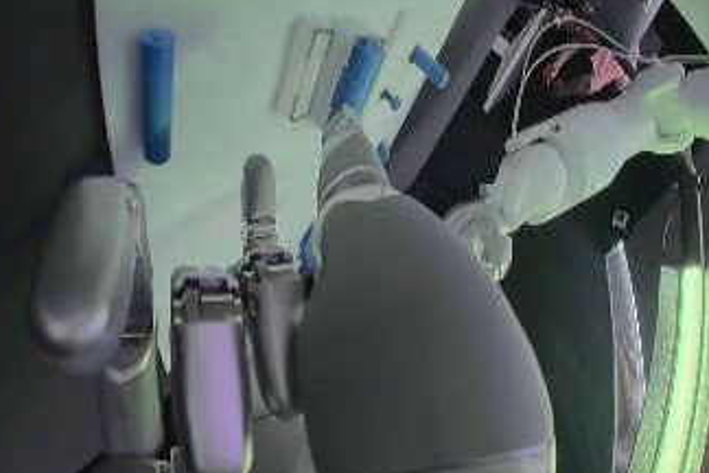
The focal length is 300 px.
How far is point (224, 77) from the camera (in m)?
0.146
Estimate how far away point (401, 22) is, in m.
0.237
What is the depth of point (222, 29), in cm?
12.6
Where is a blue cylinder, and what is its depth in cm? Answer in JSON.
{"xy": [158, 47], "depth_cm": 9.4}
